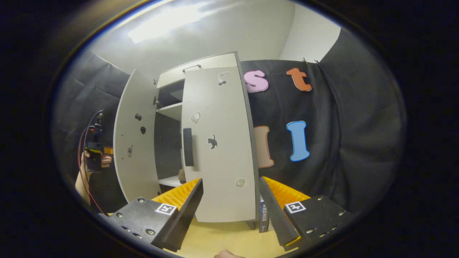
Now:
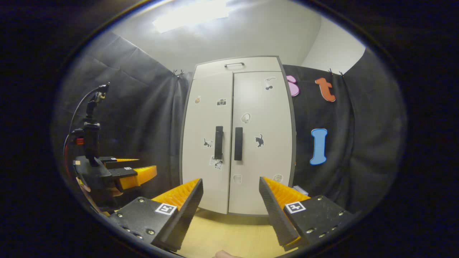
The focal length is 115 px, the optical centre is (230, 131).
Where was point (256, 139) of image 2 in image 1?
[209, 140]
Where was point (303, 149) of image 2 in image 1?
[280, 145]
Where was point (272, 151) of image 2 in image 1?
[228, 151]
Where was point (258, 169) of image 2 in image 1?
[215, 174]
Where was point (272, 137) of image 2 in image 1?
[226, 136]
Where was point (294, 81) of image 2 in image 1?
[262, 76]
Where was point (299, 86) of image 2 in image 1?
[269, 79]
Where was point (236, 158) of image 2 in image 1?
[187, 164]
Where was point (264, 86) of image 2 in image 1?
[217, 82]
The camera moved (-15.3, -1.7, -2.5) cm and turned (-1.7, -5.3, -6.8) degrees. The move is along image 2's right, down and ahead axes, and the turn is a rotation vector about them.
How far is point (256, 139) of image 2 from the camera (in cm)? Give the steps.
In image 1: (209, 140)
Lens distortion: small
With the camera's turn undone = (209, 140) rotated by (1.7, 5.3, 6.8) degrees = (219, 135)
Parallax in x = 219 - 256 = -37 px
Pixels from centre = 219 - 230 = -11 px
Depth = (focal length * move right - pixels from centre * move ahead) / parallax = (115 * (-15.3) - (-11) * (-2.5)) / (-37) = (-1759.5 - 27.5) / (-37) = -1787 / (-37) = 48.3 cm
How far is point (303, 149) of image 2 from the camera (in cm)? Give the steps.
In image 1: (280, 145)
Lens distortion: too large to triangulate
Depth by eye: about 73.8 cm
